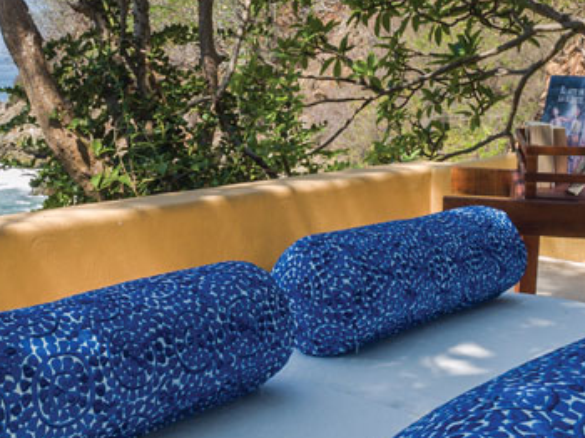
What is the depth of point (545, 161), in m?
2.854
